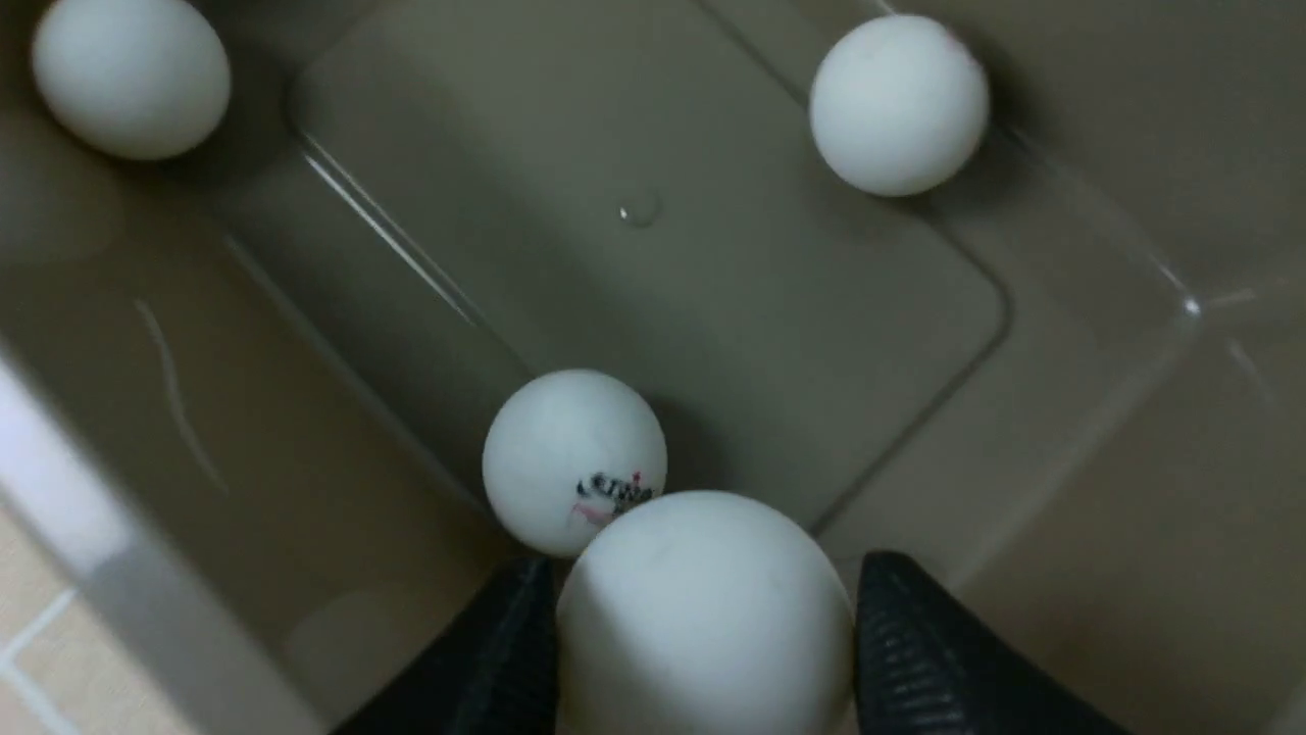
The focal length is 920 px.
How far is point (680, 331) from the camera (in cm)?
22.5
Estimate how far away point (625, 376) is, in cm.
22.4
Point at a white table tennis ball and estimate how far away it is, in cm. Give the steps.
Location: (900, 88)
Edges: (835, 44), (959, 169)
Apparent span = sqrt((959 - 835)^2 + (169 - 44)^2) = 176 px
True span: about 3.9 cm
Distance = focal length * true span / apparent span = 920 * 3.9 / 176 = 20.4 cm
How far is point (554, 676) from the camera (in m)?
0.11
